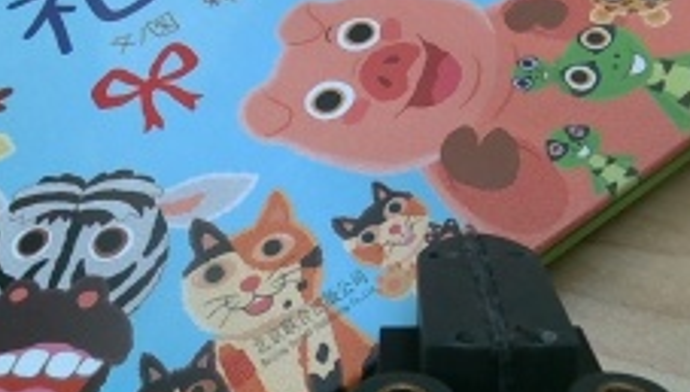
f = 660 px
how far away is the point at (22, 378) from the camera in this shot approx. 114 mm
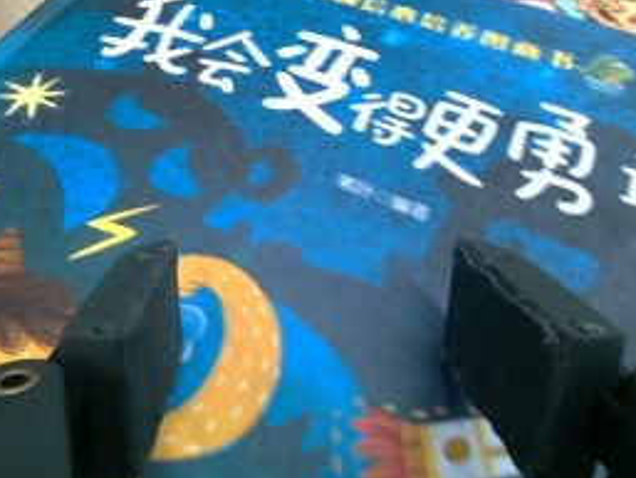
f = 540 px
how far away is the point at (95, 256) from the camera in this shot approx. 116 mm
